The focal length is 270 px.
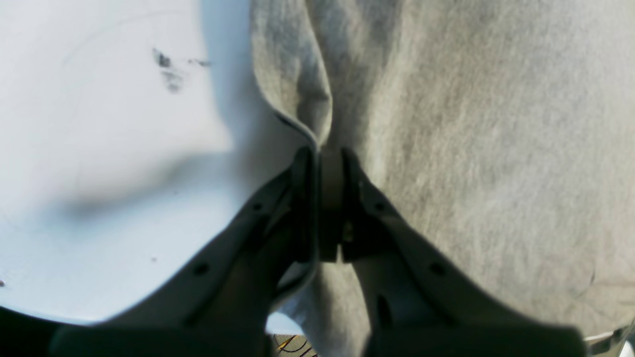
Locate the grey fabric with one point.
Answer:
[471, 148]

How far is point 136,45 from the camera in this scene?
0.10 meters

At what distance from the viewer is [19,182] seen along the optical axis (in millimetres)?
100

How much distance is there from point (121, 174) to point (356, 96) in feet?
0.36

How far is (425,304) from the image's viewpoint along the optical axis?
0.185 ft

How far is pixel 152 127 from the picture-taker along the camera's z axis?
0.11m

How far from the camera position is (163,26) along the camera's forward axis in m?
0.10

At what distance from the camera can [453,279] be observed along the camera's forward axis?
0.202ft

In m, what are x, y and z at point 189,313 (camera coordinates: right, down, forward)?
(-0.025, 0.025, 0.051)

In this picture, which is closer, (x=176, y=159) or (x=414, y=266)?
(x=414, y=266)

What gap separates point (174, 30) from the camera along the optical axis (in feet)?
0.35

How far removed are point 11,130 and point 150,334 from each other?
113 millimetres

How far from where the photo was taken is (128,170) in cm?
11.2

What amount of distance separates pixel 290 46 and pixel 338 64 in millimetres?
25

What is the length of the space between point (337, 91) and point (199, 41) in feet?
0.21

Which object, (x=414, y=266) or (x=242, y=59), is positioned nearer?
(x=414, y=266)

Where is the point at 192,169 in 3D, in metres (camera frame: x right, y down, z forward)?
(-0.058, -0.005, 0.120)
